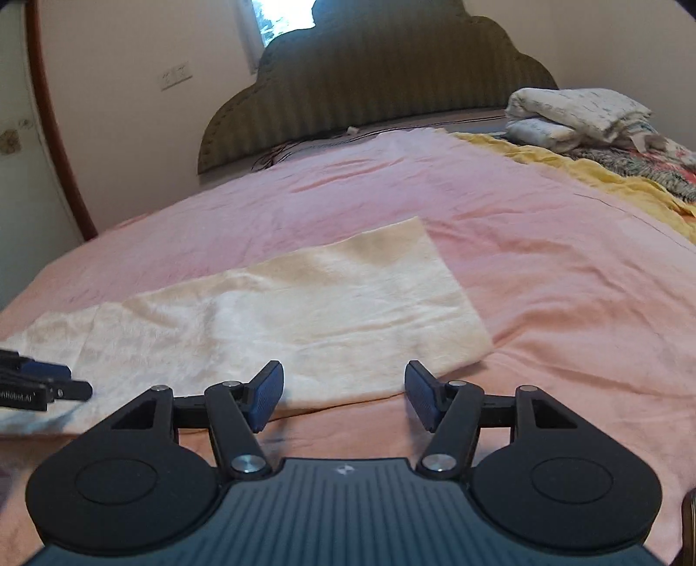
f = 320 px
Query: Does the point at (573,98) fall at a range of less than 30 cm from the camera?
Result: No.
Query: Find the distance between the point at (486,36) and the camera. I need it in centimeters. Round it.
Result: About 123 cm.
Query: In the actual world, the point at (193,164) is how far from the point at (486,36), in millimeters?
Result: 1723 mm
